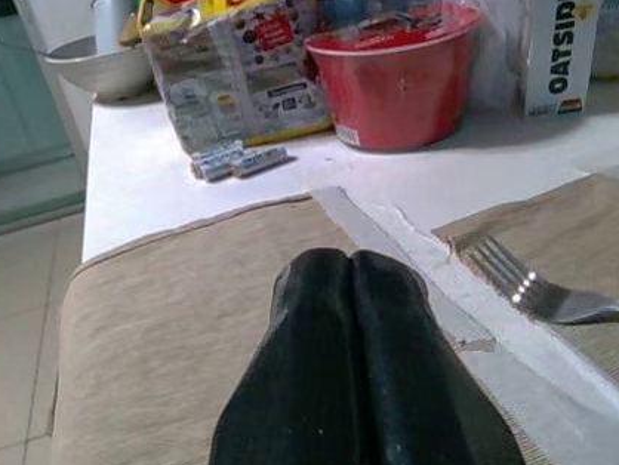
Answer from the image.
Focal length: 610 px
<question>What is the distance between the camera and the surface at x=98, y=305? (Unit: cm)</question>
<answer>34.8</answer>
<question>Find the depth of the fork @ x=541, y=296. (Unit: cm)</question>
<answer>29.7</answer>
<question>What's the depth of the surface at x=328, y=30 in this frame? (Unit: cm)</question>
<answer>50.4</answer>
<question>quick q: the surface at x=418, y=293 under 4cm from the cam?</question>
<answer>No</answer>
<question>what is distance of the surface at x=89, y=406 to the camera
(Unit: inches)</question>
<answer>10.8</answer>
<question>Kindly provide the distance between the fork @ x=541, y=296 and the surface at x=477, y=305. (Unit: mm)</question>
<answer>31</answer>
